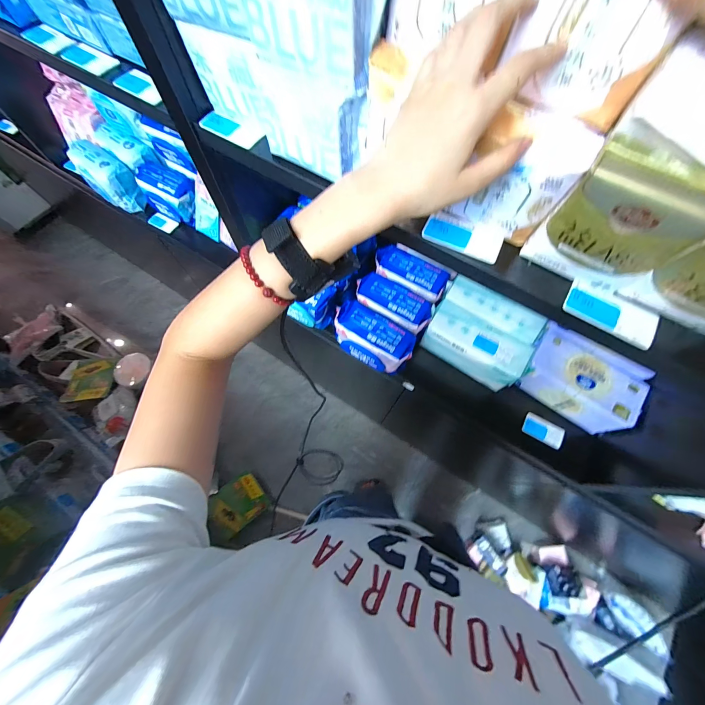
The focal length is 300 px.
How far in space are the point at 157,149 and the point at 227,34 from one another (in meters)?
0.67

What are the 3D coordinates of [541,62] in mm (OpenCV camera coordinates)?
(114, -176, 182)

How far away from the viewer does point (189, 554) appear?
0.17 metres

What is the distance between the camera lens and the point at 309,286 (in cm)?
23.9

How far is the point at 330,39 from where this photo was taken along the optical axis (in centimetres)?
23.2

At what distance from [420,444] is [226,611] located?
1.24m

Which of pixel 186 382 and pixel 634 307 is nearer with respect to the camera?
pixel 186 382

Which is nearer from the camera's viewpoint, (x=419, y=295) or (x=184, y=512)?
(x=184, y=512)

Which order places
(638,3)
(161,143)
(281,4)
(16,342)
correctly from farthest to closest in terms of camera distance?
(16,342) > (161,143) > (281,4) > (638,3)

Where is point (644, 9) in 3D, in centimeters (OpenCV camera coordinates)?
(17.2, -20.2, 17.7)

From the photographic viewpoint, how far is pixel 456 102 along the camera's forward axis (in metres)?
0.19

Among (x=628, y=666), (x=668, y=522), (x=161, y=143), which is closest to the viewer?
(x=668, y=522)

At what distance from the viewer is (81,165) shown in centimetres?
77.8

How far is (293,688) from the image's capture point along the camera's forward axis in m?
0.14

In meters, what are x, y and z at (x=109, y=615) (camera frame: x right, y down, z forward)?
(-0.106, 0.114, 0.131)

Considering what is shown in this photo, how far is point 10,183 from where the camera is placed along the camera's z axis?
56.39 inches

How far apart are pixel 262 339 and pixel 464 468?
1.08 meters

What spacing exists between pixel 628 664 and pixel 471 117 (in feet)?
5.20

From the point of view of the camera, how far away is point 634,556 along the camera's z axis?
110.2 cm

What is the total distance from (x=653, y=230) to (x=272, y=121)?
1.148ft

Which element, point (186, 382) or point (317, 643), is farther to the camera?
point (186, 382)

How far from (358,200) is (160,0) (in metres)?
0.32

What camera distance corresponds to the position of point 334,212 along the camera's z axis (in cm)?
21.1
